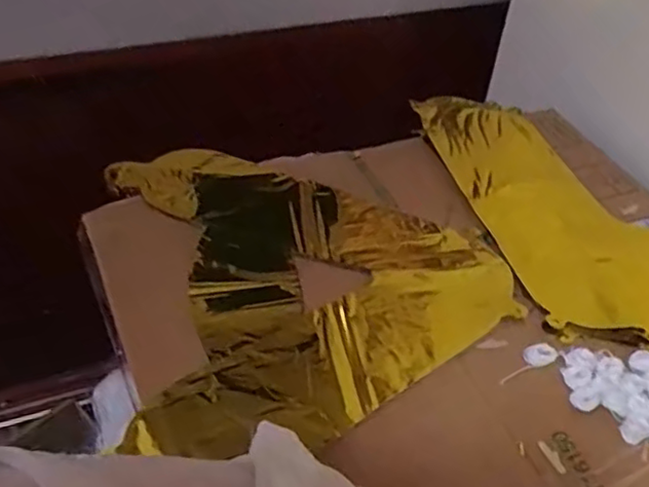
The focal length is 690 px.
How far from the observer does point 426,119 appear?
80.5 centimetres

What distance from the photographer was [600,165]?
2.522ft

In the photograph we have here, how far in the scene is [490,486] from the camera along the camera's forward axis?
0.487m

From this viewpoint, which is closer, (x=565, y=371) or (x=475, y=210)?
(x=565, y=371)

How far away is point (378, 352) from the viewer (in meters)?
0.561

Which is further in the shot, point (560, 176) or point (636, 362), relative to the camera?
point (560, 176)

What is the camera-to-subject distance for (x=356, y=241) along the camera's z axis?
0.648 metres

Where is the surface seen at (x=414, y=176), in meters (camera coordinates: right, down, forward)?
(0.099, -0.074, 0.755)

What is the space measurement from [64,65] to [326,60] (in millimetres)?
377

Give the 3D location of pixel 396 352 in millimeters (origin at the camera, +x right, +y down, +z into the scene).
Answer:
(59, 90, 563)

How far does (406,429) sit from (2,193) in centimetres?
43.8

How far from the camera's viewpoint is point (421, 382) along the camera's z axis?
54.6 centimetres

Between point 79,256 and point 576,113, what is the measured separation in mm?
813

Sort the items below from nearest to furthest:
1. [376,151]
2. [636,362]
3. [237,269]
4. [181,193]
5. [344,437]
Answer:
[344,437] → [636,362] → [237,269] → [181,193] → [376,151]

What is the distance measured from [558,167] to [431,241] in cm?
21.2

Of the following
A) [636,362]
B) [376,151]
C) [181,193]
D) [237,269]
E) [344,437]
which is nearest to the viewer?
[344,437]

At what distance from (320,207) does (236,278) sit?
133mm

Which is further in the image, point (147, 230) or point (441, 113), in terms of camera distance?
point (441, 113)

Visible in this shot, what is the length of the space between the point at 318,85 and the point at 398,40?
5.69 inches

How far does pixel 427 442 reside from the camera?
0.509 metres

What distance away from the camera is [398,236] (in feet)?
2.134

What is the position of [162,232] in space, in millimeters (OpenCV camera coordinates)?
(-158, -11, 668)

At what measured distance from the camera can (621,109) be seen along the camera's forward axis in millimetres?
1066
